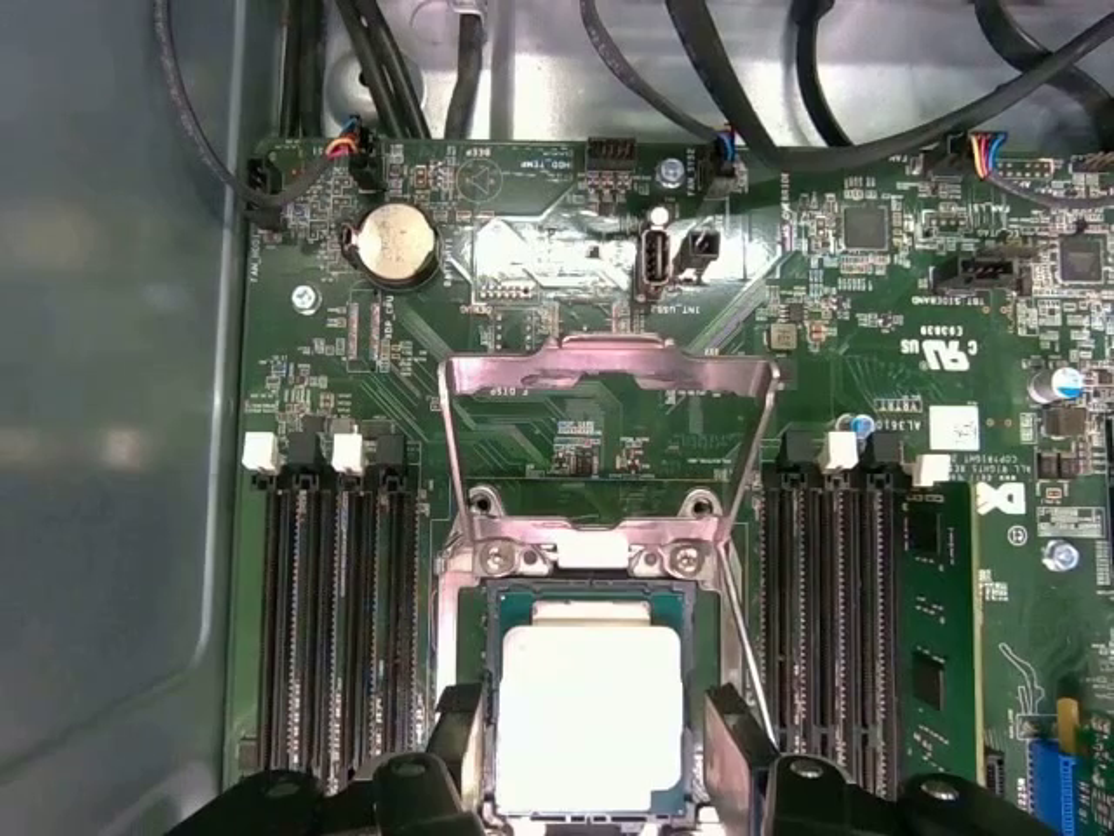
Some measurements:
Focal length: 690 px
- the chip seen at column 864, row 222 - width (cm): 1.2
